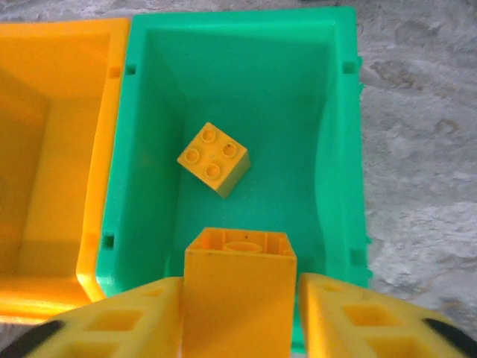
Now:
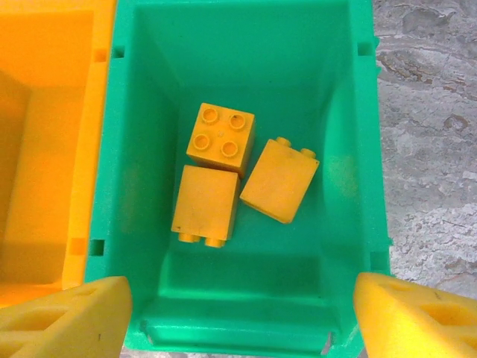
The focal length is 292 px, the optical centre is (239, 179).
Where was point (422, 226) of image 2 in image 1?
[415, 223]
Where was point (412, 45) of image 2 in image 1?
[404, 55]
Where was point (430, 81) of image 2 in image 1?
[421, 88]
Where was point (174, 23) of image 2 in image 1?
[180, 41]
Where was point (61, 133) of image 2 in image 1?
[78, 141]
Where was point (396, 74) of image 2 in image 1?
[389, 82]
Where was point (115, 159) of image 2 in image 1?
[127, 163]
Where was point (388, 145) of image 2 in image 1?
[383, 148]
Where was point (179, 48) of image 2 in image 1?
[184, 62]
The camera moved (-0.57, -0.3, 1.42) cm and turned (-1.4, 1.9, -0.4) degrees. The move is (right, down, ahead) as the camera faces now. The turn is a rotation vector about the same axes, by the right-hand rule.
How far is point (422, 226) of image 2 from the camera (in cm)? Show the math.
In image 1: (415, 223)
Lens distortion: small
Corrected for the turn = (415, 223) rotated by (1.4, -1.9, 0.4) degrees = (401, 216)
Parallax in x = 401 − 422 = -21 px
Pixels from centre = 401 − 239 = 162 px
Depth = (focal length × move right − pixels from centre × move ahead) / parallax = (292 × (-0.57) − 162 × 1.42) / (-21) = (-166.44 − 230.04) / (-21) = -396.48 / (-21) = 18.9 cm
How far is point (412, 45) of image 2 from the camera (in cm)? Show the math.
In image 1: (404, 55)
Lens distortion: small
Corrected for the turn = (404, 55) rotated by (1.4, -1.9, 0.4) degrees = (394, 50)
Parallax in x = 394 − 412 = -18 px
Pixels from centre = 394 − 239 = 155 px
Depth = (focal length × move right − pixels from centre × move ahead) / parallax = (292 × (-0.57) − 155 × 1.42) / (-18) = (-166.44 − 220.1) / (-18) = -386.54 / (-18) = 21.5 cm
